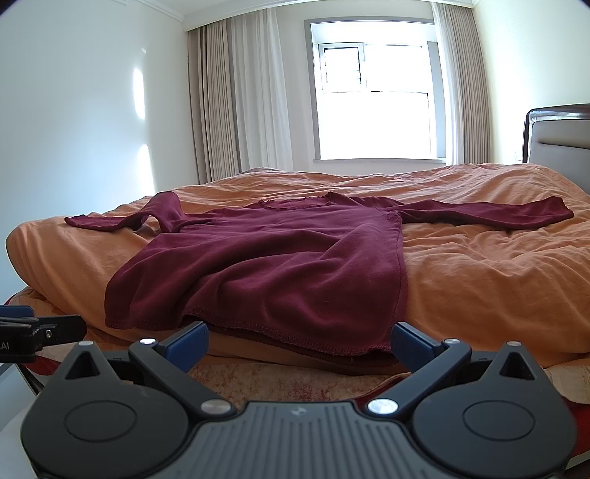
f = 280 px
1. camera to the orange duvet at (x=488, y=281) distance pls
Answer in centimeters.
26.0 centimeters.
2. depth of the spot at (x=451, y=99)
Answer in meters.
2.366 meters.
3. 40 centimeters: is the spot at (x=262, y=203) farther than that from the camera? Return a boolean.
True
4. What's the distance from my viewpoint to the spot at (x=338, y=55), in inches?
126.7 inches.
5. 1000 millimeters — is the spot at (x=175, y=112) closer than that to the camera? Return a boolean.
False
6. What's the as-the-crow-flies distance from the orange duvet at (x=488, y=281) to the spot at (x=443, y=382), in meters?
0.261 meters.
